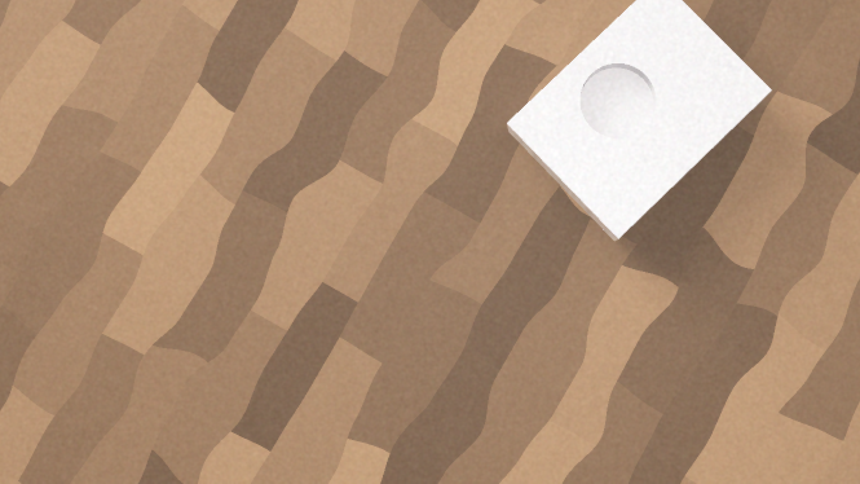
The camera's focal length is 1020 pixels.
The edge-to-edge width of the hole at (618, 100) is 42mm.
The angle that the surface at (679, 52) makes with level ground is 0°.
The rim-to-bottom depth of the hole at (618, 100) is 13mm.
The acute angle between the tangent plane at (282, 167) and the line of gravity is 90°.
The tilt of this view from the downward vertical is 7°.
